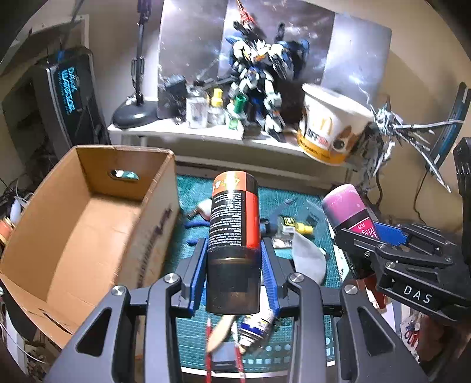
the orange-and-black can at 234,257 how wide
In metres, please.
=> 0.031
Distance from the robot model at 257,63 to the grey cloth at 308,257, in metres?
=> 0.403
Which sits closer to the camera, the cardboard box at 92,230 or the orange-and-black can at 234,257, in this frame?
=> orange-and-black can
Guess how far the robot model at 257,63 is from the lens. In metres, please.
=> 0.296
